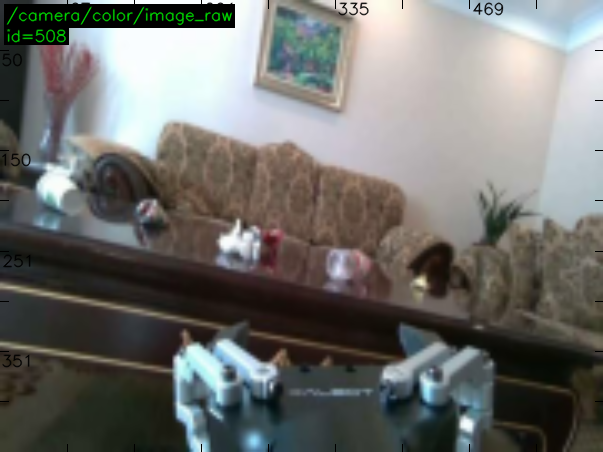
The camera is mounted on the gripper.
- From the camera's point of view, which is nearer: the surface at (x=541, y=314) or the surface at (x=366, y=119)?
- The nearer one is the surface at (x=541, y=314).
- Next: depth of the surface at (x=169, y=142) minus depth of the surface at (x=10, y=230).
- That's about 6 ft.
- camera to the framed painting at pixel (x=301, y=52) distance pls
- It's roughly 9 ft from the lens.
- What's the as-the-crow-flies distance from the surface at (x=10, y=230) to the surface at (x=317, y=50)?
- 8 ft or so.
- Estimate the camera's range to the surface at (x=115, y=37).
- About 8 ft from the camera.
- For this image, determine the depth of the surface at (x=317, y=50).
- Around 9 ft.
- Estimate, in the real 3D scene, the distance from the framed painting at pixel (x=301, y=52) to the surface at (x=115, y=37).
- Looks like 5 ft.
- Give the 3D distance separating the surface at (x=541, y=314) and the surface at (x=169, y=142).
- I'd say 8 ft.
